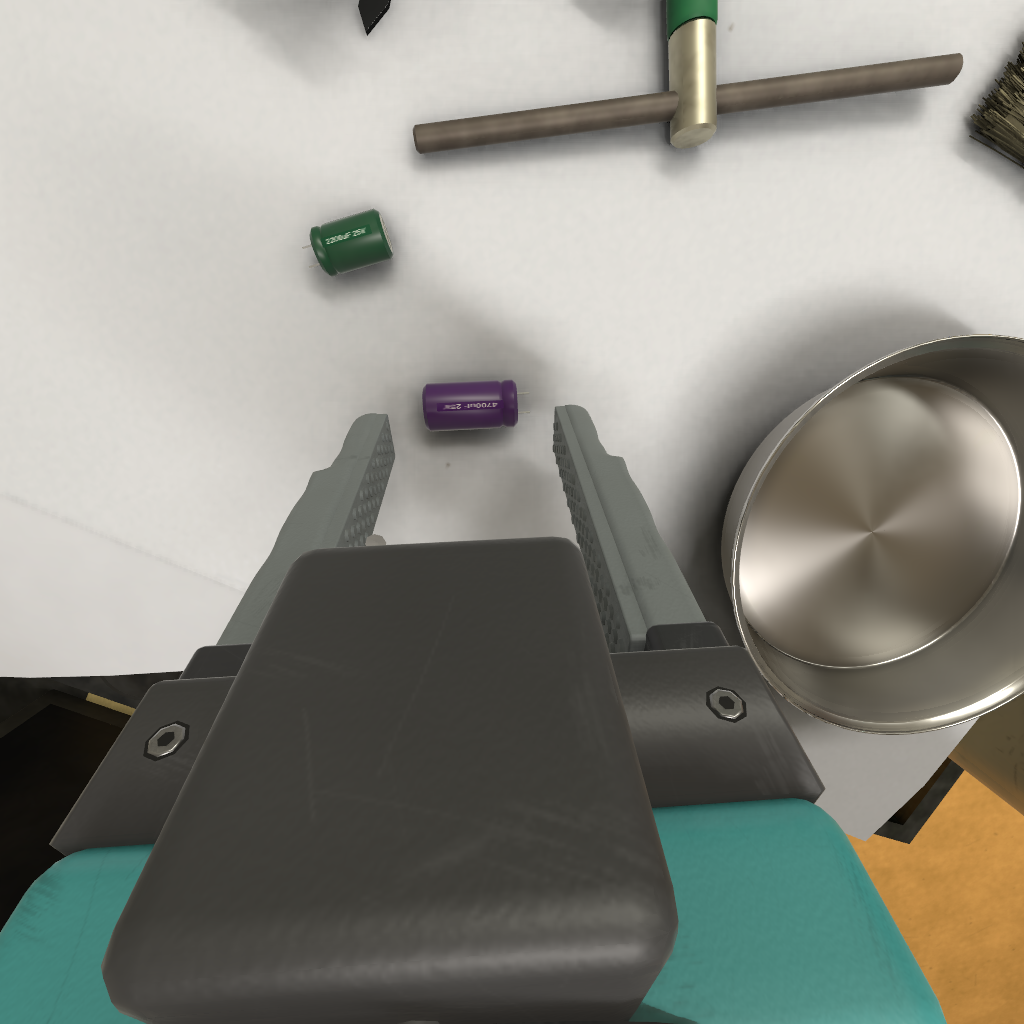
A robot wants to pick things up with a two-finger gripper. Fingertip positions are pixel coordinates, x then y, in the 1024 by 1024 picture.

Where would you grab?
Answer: [[468, 351], [472, 455]]

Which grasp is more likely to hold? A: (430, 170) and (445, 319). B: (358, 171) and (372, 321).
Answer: B

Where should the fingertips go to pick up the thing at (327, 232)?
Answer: [[338, 192], [374, 303]]

